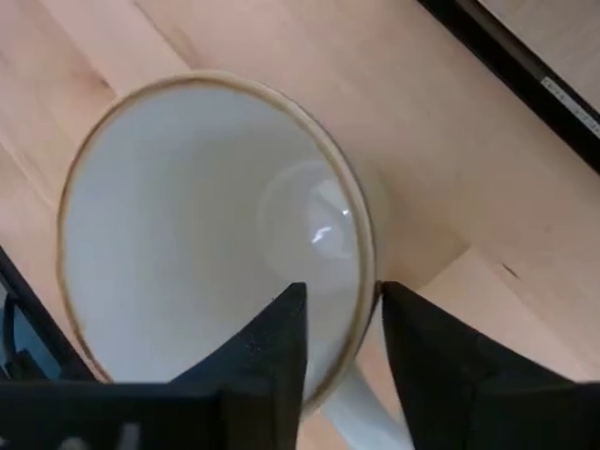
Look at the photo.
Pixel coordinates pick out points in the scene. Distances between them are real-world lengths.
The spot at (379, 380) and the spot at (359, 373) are 0.011 metres apart.
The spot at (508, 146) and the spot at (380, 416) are 0.148 metres apart.
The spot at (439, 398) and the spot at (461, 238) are 0.135 metres apart.
